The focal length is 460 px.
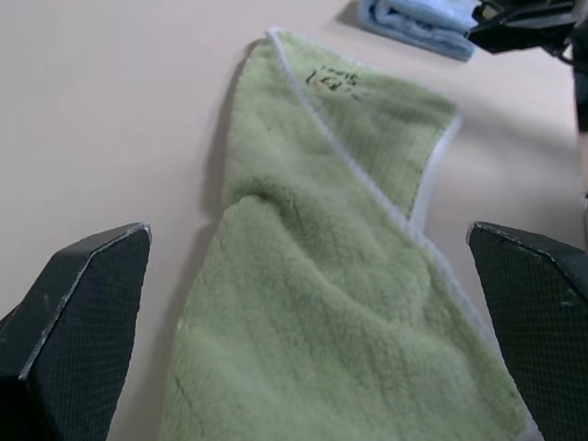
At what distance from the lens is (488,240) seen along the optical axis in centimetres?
9.6

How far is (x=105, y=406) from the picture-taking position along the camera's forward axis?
7.4 centimetres

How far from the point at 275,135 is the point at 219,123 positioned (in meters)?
0.044

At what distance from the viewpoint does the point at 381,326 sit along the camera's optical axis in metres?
0.218

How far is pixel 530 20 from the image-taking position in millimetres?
289

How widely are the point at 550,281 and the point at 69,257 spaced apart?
0.255 feet

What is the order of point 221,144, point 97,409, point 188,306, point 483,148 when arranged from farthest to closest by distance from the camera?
point 483,148 > point 221,144 > point 188,306 > point 97,409

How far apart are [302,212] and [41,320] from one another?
204 millimetres

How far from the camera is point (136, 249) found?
91 millimetres

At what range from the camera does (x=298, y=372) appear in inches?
7.71

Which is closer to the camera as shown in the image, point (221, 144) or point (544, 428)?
point (544, 428)

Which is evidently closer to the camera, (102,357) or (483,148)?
(102,357)

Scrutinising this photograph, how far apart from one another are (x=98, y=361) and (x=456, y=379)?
0.607ft

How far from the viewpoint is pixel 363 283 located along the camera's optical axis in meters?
0.242

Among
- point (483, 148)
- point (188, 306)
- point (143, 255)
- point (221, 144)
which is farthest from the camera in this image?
point (483, 148)

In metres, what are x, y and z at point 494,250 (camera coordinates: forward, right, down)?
(0.093, 0.040, 0.006)

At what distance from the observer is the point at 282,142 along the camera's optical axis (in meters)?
0.320

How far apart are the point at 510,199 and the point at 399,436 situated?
0.222 meters

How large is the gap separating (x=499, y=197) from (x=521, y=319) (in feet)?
0.933

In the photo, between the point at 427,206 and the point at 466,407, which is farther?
the point at 427,206

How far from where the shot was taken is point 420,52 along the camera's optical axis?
0.540 meters

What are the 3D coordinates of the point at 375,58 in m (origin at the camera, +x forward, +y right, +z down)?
(0.493, 0.088, -0.175)

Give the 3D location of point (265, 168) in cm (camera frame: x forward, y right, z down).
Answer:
(28.3, -1.8, -3.3)
